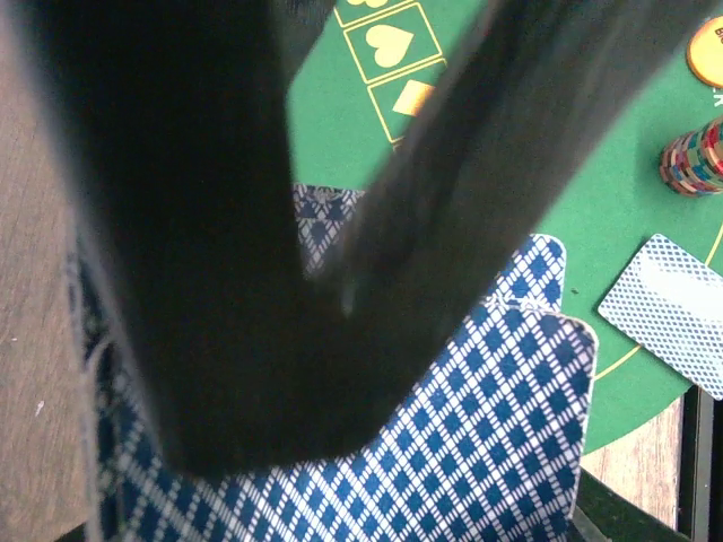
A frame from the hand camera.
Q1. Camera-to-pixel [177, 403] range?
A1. about 2.8 cm

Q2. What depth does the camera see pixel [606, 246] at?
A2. about 27.3 cm

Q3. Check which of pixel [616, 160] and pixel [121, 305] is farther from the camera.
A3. pixel [616, 160]

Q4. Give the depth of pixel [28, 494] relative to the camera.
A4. about 27.7 cm

